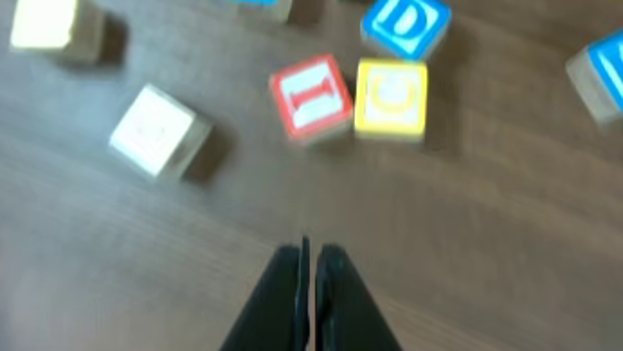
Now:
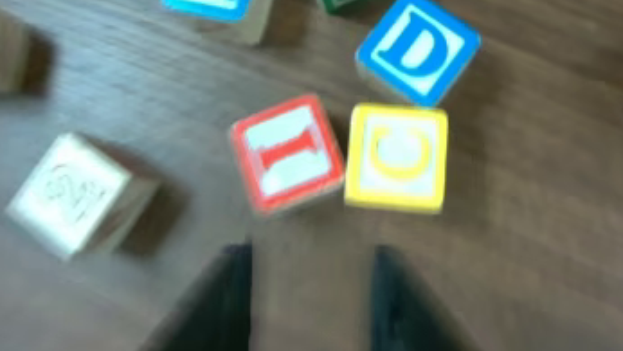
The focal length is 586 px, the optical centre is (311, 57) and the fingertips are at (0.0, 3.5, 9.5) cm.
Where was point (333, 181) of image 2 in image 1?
[345, 116]
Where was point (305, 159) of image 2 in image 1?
[324, 100]
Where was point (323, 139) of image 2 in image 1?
[337, 86]
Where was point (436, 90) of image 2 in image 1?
[419, 50]
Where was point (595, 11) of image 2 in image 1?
out of view
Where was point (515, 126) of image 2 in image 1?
[481, 80]
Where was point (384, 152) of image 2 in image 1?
[381, 93]
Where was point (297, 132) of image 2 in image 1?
[319, 81]
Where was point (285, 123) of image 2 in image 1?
[309, 75]
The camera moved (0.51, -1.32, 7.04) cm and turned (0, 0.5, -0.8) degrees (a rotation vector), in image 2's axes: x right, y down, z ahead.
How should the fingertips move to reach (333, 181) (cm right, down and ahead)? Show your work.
Same point in image 1: (345, 116)
Lens distortion: small
With the camera's turn undone = (345, 116) rotated by (0, -0.5, 0.8) degrees = (339, 116)
Disparity in y = 116 - 181 = -65 px
Pixels from centre = 116 - 57 = 59 px
Depth = (focal length × move down - pixels from centre × move ahead) / disparity = (586 × (-1.32) - 59 × 7.04) / (-65) = (-773.52 - 415.36) / (-65) = -1188.88 / (-65) = 18.3 cm
Right of the camera = (x - centre x) × depth / focal length = (333 - 311) × 18.3 / 586 = 0.7 cm
Down from the camera = (y - centre y) × depth / focal length = (181 - 57) × 18.3 / 586 = 3.9 cm
Offset = (right, down, depth) - fingertips = (0.7, 3.9, 18.3) - (0.0, 3.5, 9.5) = (0.7, 0.4, 8.8) cm
Would closing now pinch that exact spot? no
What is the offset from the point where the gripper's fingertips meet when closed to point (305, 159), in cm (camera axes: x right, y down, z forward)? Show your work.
Same point in image 1: (324, 100)
Lens distortion: small
With the camera's turn undone = (324, 100) rotated by (0, -0.5, 0.8) degrees = (318, 100)
Disparity in y = 100 - 159 = -59 px
Pixels from centre = 100 - 57 = 43 px
Depth = (focal length × move down - pixels from centre × move ahead) / disparity = (586 × (-1.32) - 43 × 7.04) / (-59) = (-773.52 - 302.72) / (-59) = -1076.24 / (-59) = 18.2 cm
Right of the camera = (x - centre x) × depth / focal length = (305 - 311) × 18.2 / 586 = -0.2 cm
Down from the camera = (y - centre y) × depth / focal length = (159 - 57) × 18.2 / 586 = 3.2 cm
Offset = (right, down, depth) - fingertips = (-0.2, 3.2, 18.2) - (0.0, 3.5, 9.5) = (-0.2, -0.3, 8.7) cm
Would closing now pinch that exact spot? no
